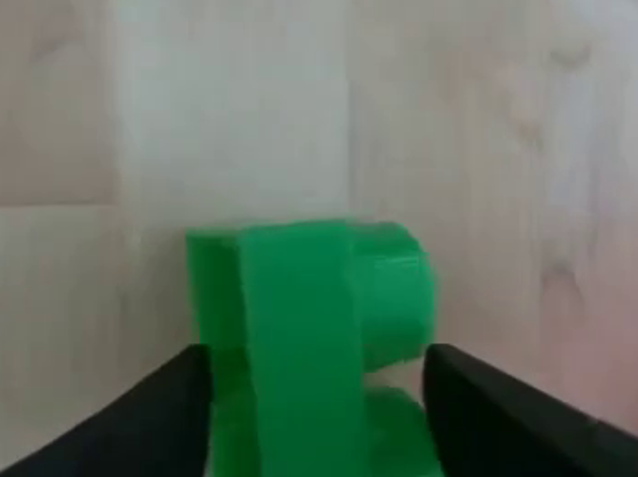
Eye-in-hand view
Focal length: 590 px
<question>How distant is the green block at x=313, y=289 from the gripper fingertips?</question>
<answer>1.2in.</answer>
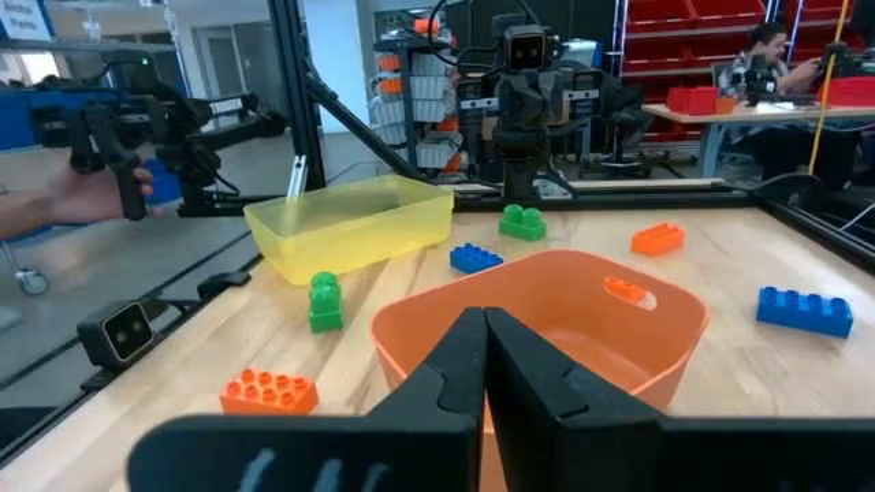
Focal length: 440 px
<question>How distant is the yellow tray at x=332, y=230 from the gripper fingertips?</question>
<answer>17.3in.</answer>
